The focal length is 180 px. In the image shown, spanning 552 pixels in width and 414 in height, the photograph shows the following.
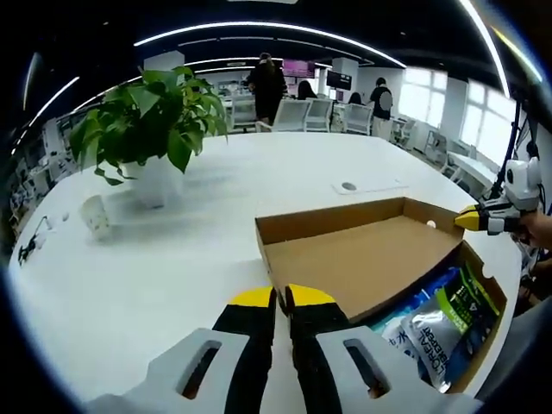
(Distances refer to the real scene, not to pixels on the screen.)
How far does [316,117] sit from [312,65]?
1.307 meters

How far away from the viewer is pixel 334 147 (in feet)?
2.423

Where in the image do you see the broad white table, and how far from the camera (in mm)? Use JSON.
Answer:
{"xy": [172, 259], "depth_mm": 250}

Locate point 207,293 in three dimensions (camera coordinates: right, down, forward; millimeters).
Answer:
(-101, 120, 212)

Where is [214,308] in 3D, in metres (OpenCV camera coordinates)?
(-0.087, 0.132, 0.196)

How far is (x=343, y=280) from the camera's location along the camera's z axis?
159 millimetres

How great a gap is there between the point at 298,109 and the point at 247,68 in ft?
16.071

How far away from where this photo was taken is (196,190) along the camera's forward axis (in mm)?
418

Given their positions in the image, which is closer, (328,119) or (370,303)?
(370,303)

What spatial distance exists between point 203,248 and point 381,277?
10.21 inches

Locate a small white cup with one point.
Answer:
(97, 217)

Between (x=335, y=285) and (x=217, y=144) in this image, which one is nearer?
(x=335, y=285)

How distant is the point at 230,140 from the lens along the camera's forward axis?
2.552 feet

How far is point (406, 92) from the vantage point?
3724 mm

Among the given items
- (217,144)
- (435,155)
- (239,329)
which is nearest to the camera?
(239,329)

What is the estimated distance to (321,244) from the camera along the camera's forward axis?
22.4cm

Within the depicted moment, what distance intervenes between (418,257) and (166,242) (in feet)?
1.284

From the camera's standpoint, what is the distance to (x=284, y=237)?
23.5 centimetres

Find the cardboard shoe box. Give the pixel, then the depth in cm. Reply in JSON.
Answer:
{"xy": [285, 226], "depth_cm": 23.1}

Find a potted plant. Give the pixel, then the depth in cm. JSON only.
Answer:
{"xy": [155, 129], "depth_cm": 23.0}

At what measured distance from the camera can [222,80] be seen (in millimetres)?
4911
